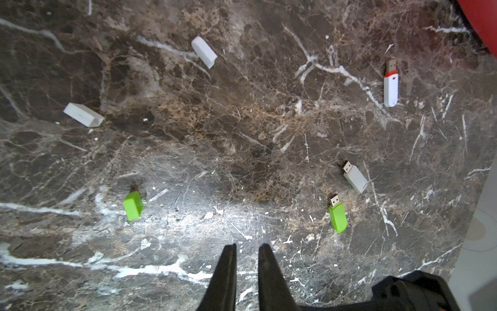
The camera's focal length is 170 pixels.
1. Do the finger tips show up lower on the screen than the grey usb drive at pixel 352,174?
Yes.
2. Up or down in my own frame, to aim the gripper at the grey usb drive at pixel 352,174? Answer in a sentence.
In the gripper's frame, pointing straight at the grey usb drive at pixel 352,174 requires the gripper to move down.
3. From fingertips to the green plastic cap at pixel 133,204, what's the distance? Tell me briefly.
Estimated at 10.3 centimeters.
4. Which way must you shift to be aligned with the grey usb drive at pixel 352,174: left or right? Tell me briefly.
Right for the grey usb drive at pixel 352,174.
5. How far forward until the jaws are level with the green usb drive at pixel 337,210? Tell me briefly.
11.5 centimeters from the fingertips.
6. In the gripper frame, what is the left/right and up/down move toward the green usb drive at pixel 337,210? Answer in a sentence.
Go 12.3 centimeters to the right and 7.9 centimeters down.
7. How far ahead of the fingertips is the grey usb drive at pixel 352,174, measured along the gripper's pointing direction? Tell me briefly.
13.5 centimeters.
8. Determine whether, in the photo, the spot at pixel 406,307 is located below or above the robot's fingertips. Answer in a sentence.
In the photo, the spot at pixel 406,307 is below the robot's fingertips.
